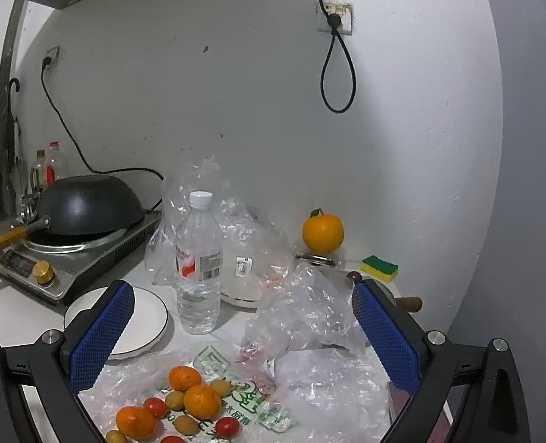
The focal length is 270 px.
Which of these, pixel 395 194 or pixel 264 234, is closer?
pixel 264 234

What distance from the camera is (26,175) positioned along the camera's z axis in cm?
73.6

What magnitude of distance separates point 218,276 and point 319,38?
59.5 centimetres

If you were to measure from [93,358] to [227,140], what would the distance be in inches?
25.07

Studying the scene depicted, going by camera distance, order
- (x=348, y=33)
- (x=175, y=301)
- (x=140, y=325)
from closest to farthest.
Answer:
(x=140, y=325), (x=175, y=301), (x=348, y=33)

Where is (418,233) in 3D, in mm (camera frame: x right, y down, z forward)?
(406, 40, 659)

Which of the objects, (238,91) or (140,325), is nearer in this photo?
(140,325)

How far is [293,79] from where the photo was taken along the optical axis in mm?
582

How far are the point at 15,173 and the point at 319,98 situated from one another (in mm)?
1196

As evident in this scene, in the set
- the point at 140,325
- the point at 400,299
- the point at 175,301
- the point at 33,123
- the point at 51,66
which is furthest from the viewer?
the point at 33,123

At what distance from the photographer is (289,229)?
2.287ft

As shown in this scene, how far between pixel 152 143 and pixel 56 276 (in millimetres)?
462

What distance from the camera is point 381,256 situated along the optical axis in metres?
0.69

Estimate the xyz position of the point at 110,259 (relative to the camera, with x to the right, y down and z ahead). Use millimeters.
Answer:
(-343, 87, 487)

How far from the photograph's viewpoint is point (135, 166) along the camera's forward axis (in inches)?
27.29

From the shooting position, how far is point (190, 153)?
0.67 metres

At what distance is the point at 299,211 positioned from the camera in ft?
2.23

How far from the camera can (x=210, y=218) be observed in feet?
1.18

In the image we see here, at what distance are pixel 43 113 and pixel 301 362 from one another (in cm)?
114.2

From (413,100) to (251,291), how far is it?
0.59 metres

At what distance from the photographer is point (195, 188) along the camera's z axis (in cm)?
50.6

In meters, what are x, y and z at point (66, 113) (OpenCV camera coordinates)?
(-0.713, -0.372, 0.659)
